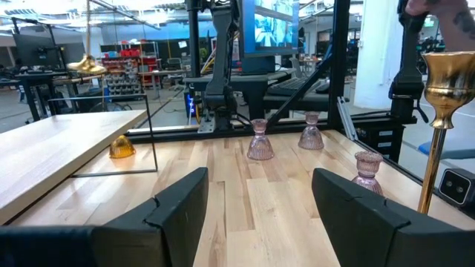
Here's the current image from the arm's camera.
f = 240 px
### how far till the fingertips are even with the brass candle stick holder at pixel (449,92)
4.2 centimetres.

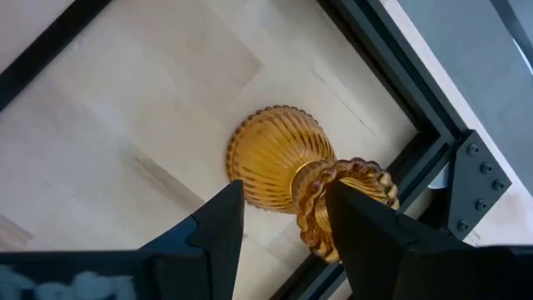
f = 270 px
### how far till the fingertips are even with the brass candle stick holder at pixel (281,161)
4.2 centimetres.

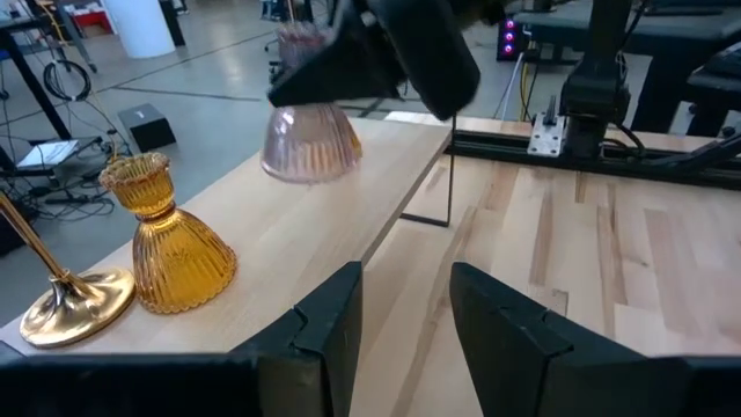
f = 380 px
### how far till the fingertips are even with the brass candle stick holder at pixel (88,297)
11.4 centimetres.

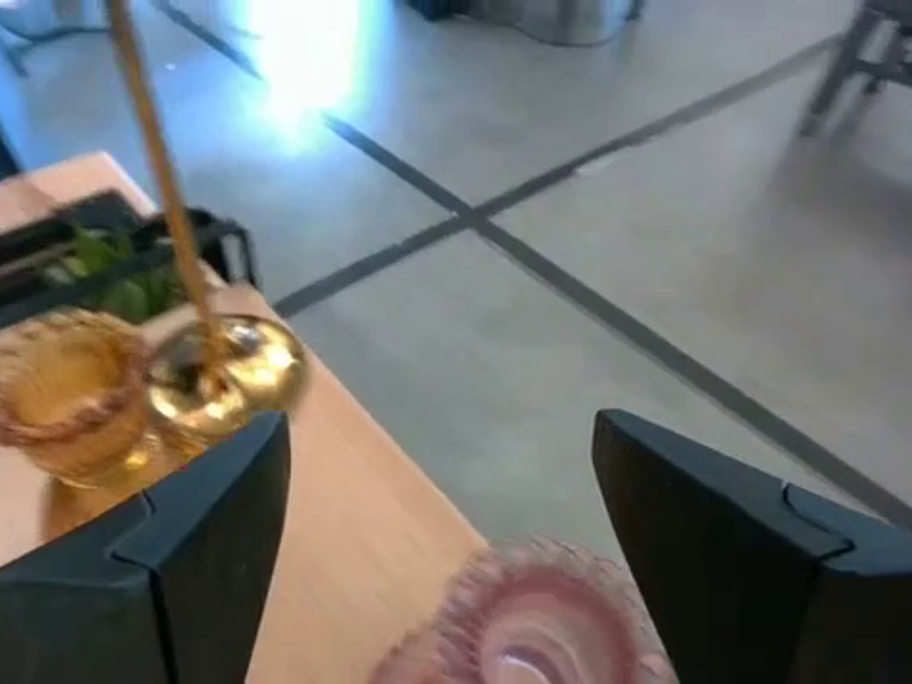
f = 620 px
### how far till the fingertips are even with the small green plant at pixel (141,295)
23.5 centimetres.

